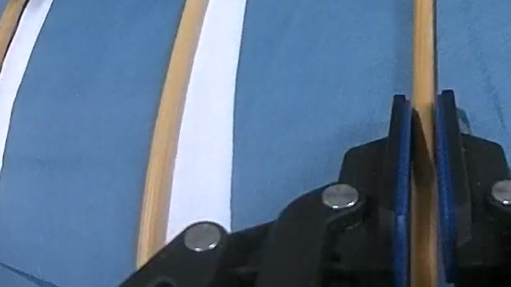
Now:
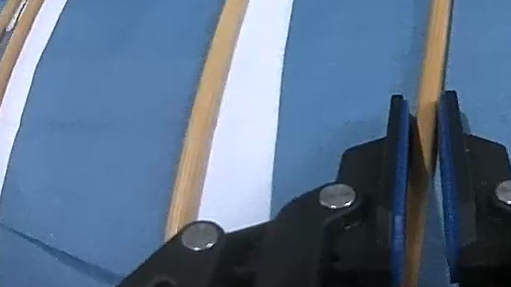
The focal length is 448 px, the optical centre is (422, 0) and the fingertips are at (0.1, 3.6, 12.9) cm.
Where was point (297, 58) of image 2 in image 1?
[250, 82]
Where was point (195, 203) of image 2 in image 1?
[161, 234]
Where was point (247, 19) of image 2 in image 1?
[200, 45]
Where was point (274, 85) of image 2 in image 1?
[227, 112]
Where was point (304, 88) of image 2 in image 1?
[257, 114]
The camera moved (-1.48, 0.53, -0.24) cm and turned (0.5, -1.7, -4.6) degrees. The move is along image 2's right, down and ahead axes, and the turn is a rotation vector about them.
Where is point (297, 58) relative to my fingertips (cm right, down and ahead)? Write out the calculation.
In image 1: (250, 82)
Lens distortion: too large to triangulate
Depth by eye ≈ 14.7 cm
Right of the camera = (x − centre x) × depth / focal length = (297 − 422) × 14.7 / 448 = -4.1 cm
Down from the camera = (y − centre y) × depth / focal length = (58 − 0) × 14.7 / 448 = 1.9 cm
From the fingertips = (right, down, depth) − fingertips = (-4.1, 1.9, 14.7) − (0.1, 3.6, 12.9) = (-4.2, -1.7, 1.8) cm
Between the fingers? no
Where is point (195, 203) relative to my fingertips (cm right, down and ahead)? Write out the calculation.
In image 1: (161, 234)
Lens distortion: too large to triangulate
Depth by eye ≈ 11.3 cm
Right of the camera ≈ -6.9 cm
Down from the camera ≈ 6.2 cm
From the fingertips = (right, down, depth) − fingertips = (-6.9, 6.2, 11.3) − (0.1, 3.6, 12.9) = (-7.0, 2.6, -1.6) cm
Between the fingers? no
